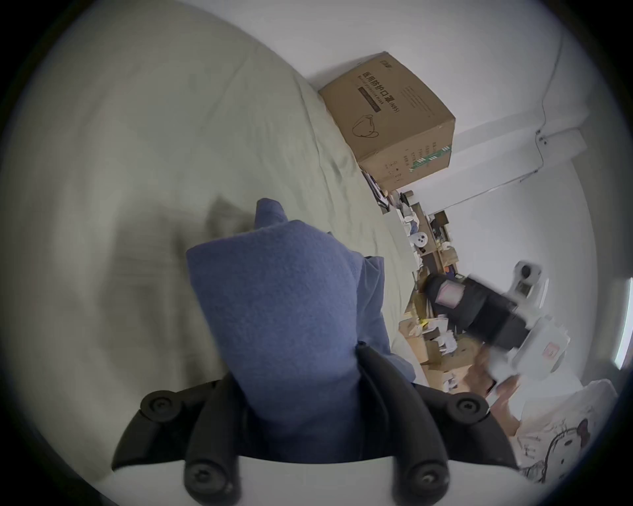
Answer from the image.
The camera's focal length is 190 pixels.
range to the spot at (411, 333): 131.5 centimeters.
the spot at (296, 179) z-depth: 25.5 centimeters.
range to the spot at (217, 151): 14.9 centimeters.
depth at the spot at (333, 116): 80.0 centimeters.
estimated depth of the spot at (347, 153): 63.1 centimeters.
